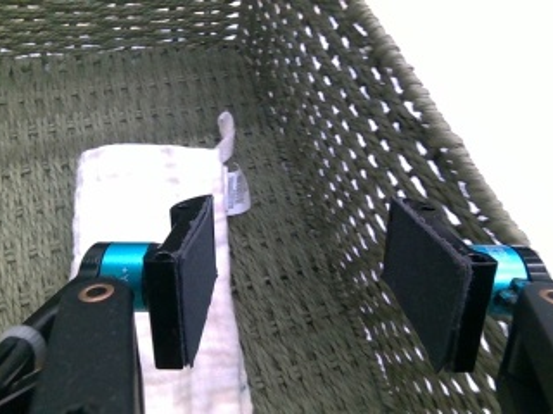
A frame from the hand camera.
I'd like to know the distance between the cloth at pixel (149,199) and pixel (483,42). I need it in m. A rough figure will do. about 0.36 m
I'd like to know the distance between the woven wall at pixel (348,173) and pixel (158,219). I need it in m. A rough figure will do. about 0.10 m
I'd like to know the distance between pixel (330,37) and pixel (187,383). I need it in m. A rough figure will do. about 0.17 m
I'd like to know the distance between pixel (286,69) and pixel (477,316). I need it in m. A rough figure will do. about 0.19 m
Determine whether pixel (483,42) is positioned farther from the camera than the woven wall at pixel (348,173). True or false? true
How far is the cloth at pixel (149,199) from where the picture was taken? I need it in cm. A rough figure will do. about 20 cm
